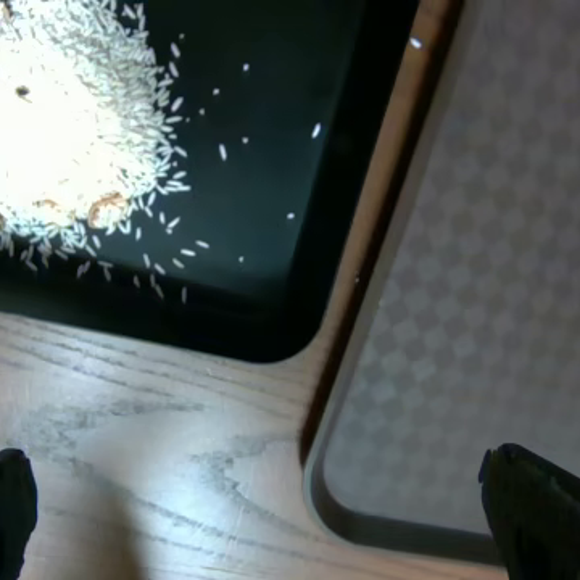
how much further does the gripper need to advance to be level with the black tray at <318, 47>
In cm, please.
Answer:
18.9 cm along the approach axis.
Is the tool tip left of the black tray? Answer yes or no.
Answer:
yes
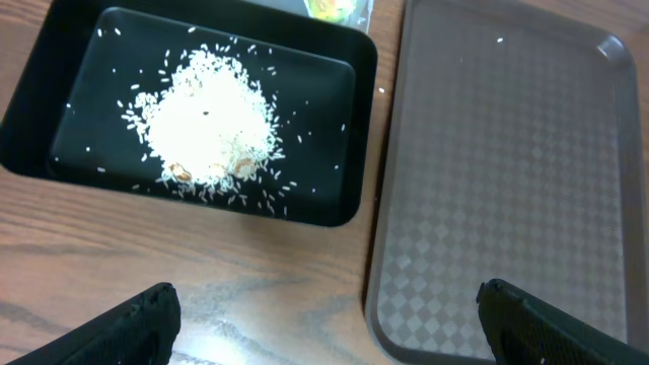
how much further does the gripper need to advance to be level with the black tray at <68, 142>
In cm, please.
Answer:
19.2 cm along the approach axis.
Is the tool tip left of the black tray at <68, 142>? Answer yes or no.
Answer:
no
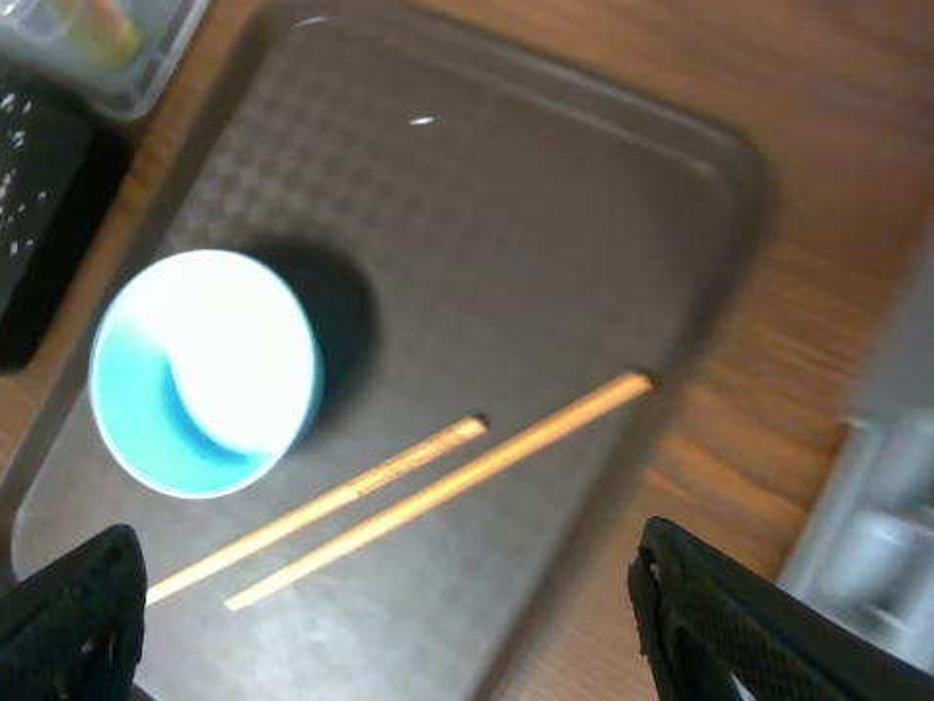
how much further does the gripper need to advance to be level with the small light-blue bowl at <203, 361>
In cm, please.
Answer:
24.7 cm along the approach axis.
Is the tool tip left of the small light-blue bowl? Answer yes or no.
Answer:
no
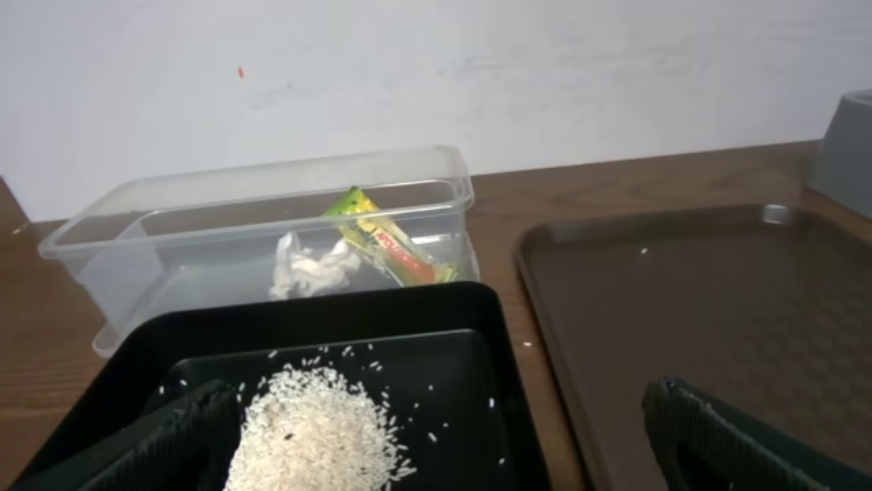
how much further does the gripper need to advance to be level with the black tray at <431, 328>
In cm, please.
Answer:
21.4 cm along the approach axis.
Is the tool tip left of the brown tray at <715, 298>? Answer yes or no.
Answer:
yes
